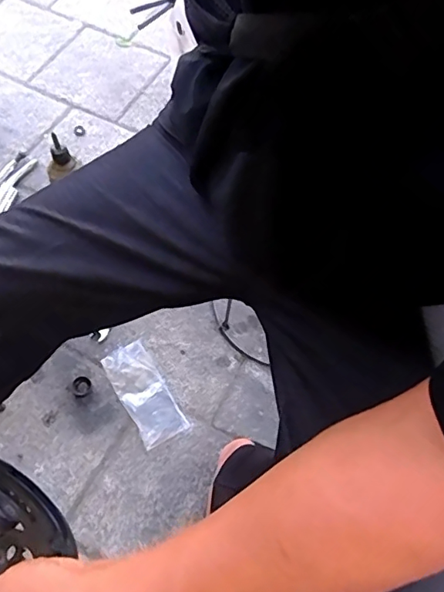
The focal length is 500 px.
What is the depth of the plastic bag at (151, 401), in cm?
84.9
